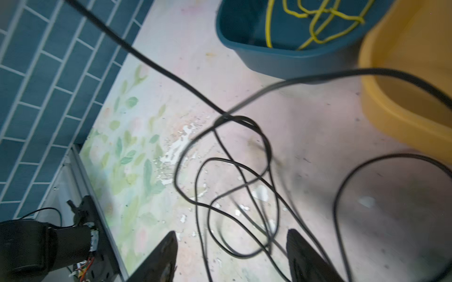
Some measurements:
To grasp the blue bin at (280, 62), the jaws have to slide right.
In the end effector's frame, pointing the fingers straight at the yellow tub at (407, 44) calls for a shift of 16.7 centimetres to the right and 10.2 centimetres up.
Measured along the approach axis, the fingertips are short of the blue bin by 10.5 centimetres.
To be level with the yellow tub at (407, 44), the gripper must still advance 10.9 centimetres.
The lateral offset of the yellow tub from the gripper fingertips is 16.7 centimetres to the right.
